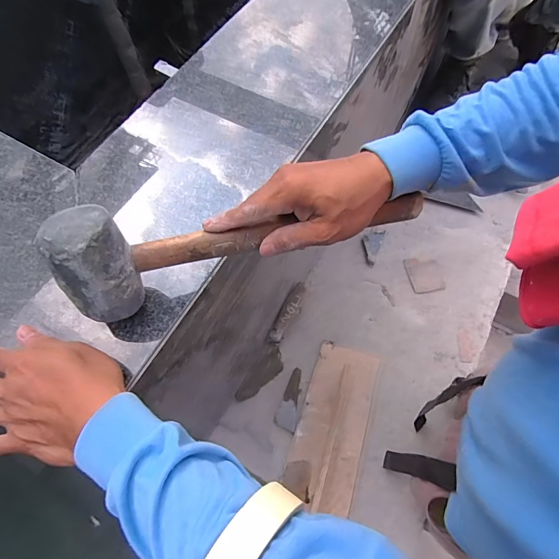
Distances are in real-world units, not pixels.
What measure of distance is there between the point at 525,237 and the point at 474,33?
0.795m

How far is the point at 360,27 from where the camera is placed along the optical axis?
0.552m

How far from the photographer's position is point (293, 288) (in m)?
0.755

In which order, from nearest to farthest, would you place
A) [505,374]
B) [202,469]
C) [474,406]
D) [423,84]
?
1. [202,469]
2. [505,374]
3. [474,406]
4. [423,84]

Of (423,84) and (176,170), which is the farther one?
(423,84)

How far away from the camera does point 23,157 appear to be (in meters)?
0.461

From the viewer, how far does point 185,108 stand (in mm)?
484

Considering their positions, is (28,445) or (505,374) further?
(505,374)

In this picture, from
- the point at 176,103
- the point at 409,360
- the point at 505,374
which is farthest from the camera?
the point at 409,360

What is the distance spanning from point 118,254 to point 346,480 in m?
0.601

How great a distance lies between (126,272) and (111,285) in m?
0.016

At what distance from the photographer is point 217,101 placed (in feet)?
1.621

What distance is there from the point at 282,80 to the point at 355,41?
13.5cm

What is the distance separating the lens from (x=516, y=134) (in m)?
0.314

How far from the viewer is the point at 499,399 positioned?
0.344 meters

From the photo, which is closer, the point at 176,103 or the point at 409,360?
the point at 176,103

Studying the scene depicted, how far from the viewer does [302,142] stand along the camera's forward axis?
0.459 meters

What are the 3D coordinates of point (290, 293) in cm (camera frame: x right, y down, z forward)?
(2.3, 2.8, 75.5)

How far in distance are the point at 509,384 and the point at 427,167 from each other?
0.204 meters

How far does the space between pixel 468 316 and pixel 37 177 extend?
832mm

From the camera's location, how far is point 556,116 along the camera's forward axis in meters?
0.302

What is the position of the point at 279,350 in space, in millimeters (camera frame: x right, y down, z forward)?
(-1, 153, 803)

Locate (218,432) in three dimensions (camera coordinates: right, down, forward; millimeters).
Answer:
(-119, 300, 733)
